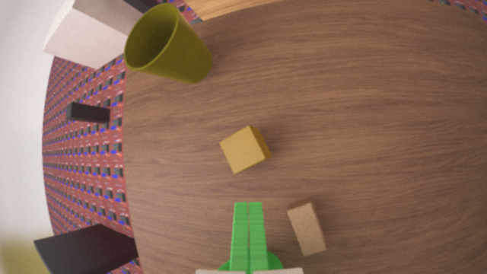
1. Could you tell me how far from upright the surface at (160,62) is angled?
6 degrees
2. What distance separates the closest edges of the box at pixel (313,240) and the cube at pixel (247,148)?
5.8 centimetres
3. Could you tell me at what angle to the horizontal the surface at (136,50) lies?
82 degrees
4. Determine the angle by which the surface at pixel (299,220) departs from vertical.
90 degrees
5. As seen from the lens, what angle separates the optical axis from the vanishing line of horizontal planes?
71 degrees
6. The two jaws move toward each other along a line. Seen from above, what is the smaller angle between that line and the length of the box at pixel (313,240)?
69 degrees
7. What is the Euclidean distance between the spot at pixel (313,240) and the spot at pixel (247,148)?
12.1 centimetres
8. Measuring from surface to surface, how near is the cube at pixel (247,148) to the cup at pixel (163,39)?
9.3 centimetres
